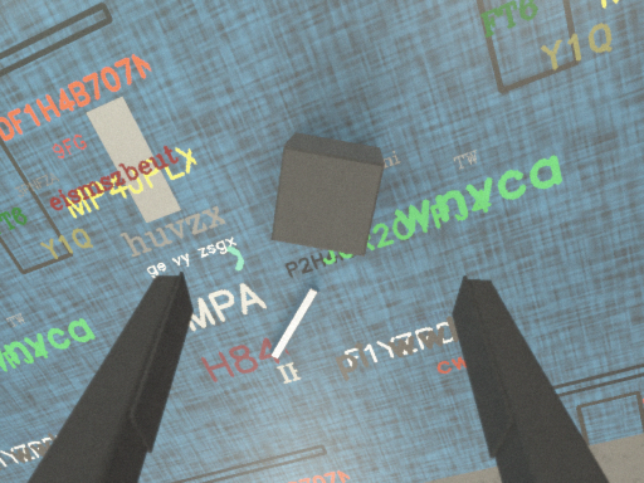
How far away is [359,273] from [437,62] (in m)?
0.134

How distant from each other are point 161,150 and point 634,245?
295mm

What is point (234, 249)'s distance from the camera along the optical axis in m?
0.294

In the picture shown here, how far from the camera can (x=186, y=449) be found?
36.1 centimetres

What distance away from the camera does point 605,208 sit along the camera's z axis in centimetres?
26.9

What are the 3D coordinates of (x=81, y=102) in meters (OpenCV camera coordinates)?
(-0.142, -0.082, 0.266)

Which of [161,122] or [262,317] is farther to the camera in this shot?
[262,317]

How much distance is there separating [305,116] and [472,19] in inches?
4.03

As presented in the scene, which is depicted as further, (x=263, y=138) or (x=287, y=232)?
(x=263, y=138)

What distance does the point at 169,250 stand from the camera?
0.298m

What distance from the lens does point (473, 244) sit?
282 mm

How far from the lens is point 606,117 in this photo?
0.250m

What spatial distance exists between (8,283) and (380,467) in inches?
12.08

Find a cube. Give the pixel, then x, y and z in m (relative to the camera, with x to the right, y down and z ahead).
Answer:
(327, 194), at (0.003, -0.024, 0.225)

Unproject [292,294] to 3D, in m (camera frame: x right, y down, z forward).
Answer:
(-0.020, 0.036, 0.304)

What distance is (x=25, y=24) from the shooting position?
25.2 cm

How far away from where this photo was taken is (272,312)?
310 millimetres

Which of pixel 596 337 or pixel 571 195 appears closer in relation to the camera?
pixel 571 195
